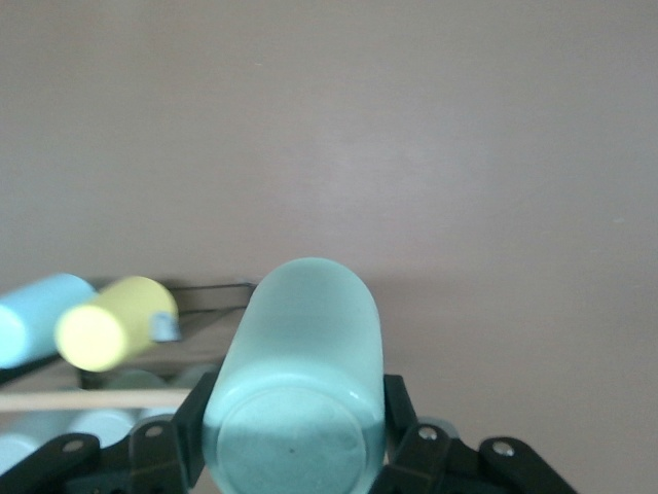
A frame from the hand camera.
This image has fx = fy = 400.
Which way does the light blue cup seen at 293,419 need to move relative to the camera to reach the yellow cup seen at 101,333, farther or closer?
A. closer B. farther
B. farther
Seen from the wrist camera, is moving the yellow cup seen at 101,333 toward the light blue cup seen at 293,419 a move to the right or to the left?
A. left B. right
B. right
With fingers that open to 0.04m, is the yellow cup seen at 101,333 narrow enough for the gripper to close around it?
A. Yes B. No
B. No
